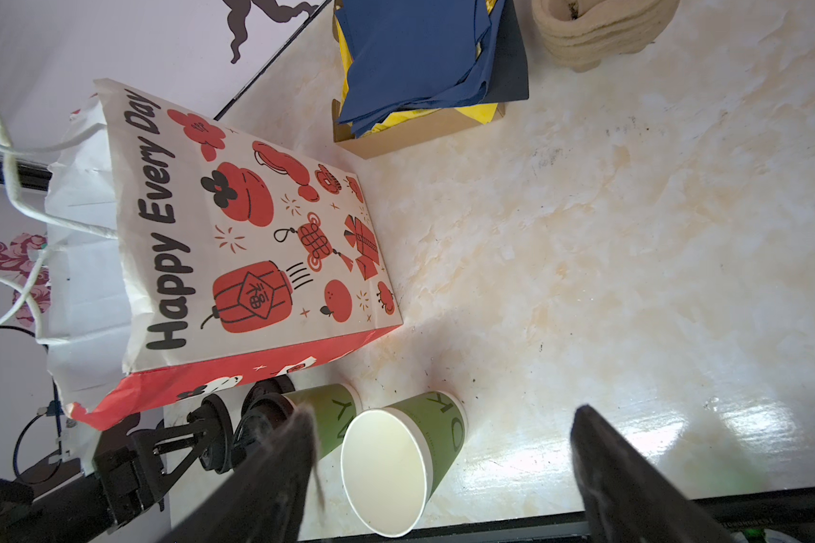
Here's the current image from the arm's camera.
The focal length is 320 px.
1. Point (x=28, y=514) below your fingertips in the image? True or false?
True.
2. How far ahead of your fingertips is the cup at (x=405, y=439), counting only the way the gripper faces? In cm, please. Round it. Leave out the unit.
10
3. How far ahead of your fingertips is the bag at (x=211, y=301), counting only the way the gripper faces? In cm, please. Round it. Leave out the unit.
11
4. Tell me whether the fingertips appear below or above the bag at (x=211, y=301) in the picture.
Below.
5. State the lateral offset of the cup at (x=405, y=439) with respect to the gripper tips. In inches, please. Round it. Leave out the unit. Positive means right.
-1
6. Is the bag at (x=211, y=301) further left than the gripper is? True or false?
True.
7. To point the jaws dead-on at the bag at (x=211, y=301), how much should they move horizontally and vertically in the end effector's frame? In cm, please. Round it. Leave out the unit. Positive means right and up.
(-14, -4)
